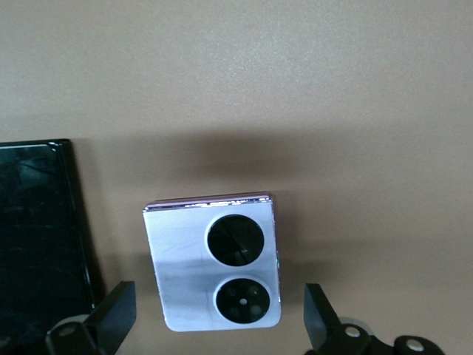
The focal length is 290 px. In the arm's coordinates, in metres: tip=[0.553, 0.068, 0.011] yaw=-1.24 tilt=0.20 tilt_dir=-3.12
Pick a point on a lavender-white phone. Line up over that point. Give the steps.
Lavender-white phone: pixel (213, 269)
Going straight down, the gripper lands at: (221, 284)
Offset right in the image: about -0.005 m
Offset up in the image: about 0.010 m
Image right, in the arm's axes = (cos(yaw), sin(yaw)) = (cos(-1.24), sin(-1.24)) = (0.325, -0.946)
Image up, in the arm's axes = (-sin(yaw), cos(yaw)) = (0.946, 0.325)
Move = offset right * image right + offset up * image up = -0.005 * (0.325, -0.946) + 0.010 * (0.946, 0.325) = (0.008, 0.008) m
Target = tip + move = (0.553, 0.068) + (0.008, 0.008) = (0.561, 0.076) m
Length of the move = sqrt(0.008^2 + 0.008^2) = 0.011 m
Lined up already (within 0.02 m)? 0.011 < 0.02, so yes
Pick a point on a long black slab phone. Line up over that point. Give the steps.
Long black slab phone: pixel (41, 237)
Going straight down, the gripper lands at: (221, 284)
Offset right in the image: about -0.110 m
Offset up in the image: about 0.027 m
Image right, in the arm's axes = (cos(yaw), sin(yaw)) = (cos(-1.24), sin(-1.24)) = (0.325, -0.946)
Image up, in the arm's axes = (-sin(yaw), cos(yaw)) = (0.946, 0.325)
Move = offset right * image right + offset up * image up = -0.110 * (0.325, -0.946) + 0.027 * (0.946, 0.325) = (-0.010, 0.113) m
Target = tip + move = (0.553, 0.068) + (-0.010, 0.113) = (0.543, 0.181) m
Length of the move = sqrt((-0.010)^2 + 0.113^2) = 0.113 m
Lined up already (within 0.02 m)? 0.113 >= 0.02, so no
